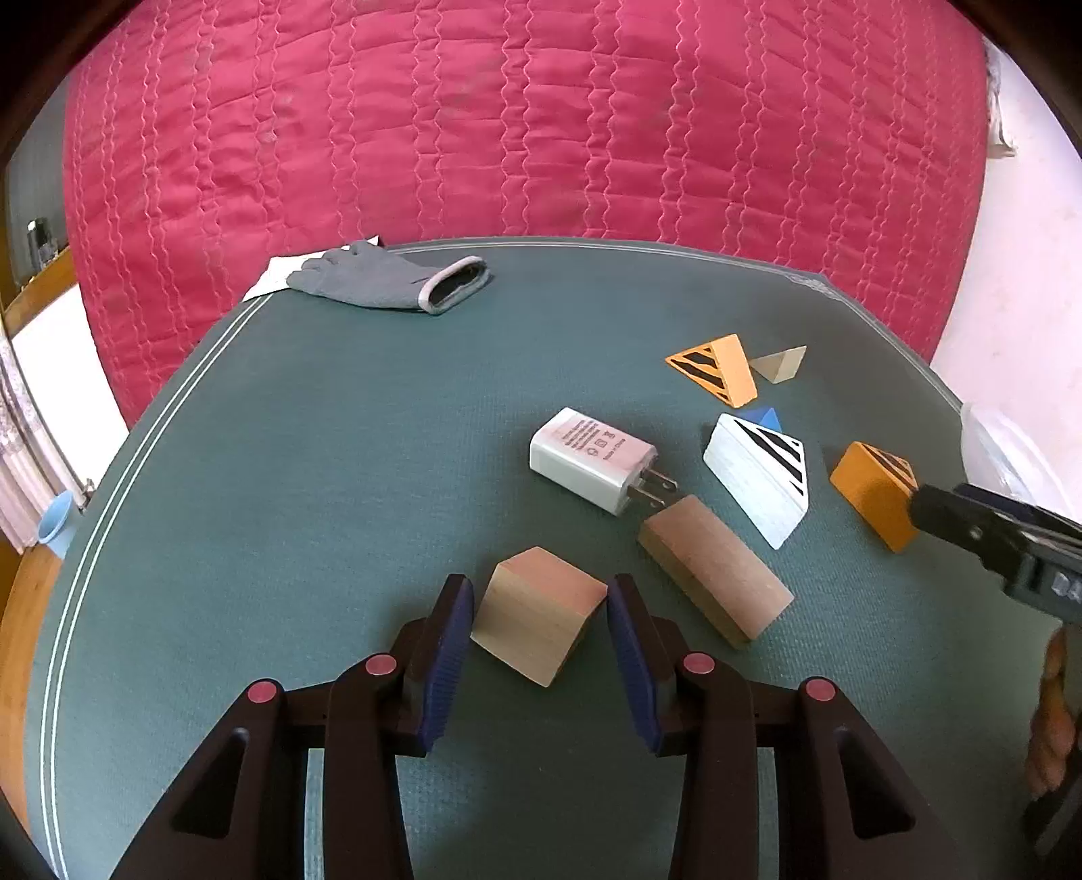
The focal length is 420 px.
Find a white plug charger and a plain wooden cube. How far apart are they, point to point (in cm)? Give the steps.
White plug charger: pixel (592, 461), depth ≈ 15.8 cm
Plain wooden cube: pixel (542, 623), depth ≈ 11.0 cm
Difference across the image ≈ 5.0 cm
Depth difference = 15.8 − 11.0 = 4.8 cm
Distance = √(difference across the image² + depth difference²) = √(5.0² + 4.8²) = 6.9 cm
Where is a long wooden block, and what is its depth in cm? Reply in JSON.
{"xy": [717, 576], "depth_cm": 13.3}
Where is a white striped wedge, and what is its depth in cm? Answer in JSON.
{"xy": [758, 474], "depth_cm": 15.7}
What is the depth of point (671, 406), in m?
0.220
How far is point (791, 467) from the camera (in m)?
0.149
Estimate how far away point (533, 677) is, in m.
0.114
